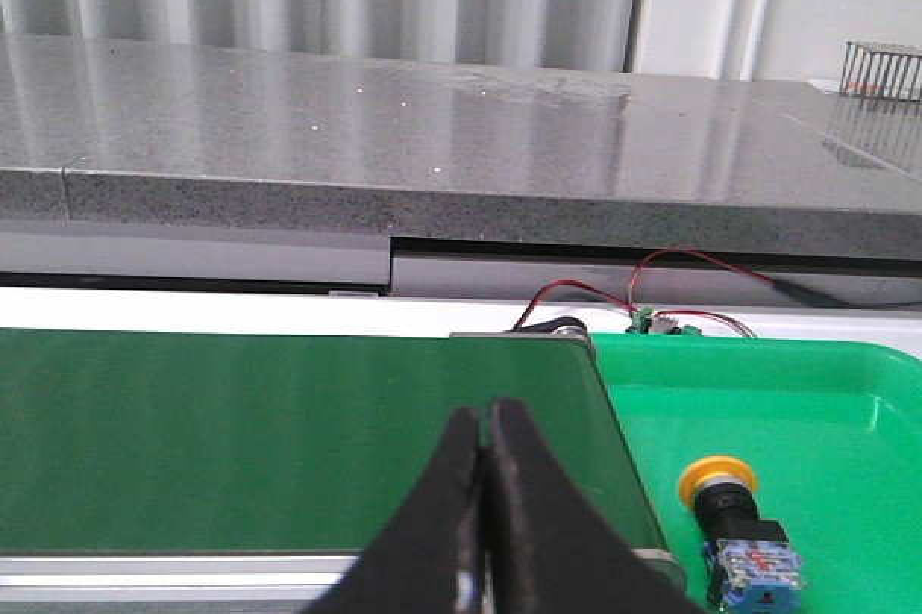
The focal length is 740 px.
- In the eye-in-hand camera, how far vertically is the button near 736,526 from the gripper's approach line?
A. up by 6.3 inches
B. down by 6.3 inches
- B. down by 6.3 inches
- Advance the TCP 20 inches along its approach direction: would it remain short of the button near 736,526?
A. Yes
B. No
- B. No
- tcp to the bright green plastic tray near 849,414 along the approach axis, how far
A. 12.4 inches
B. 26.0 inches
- A. 12.4 inches
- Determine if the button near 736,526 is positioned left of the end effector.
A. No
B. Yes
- A. No
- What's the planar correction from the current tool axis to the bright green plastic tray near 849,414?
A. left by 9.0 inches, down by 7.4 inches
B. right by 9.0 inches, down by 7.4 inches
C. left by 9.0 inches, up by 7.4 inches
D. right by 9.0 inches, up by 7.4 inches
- B. right by 9.0 inches, down by 7.4 inches
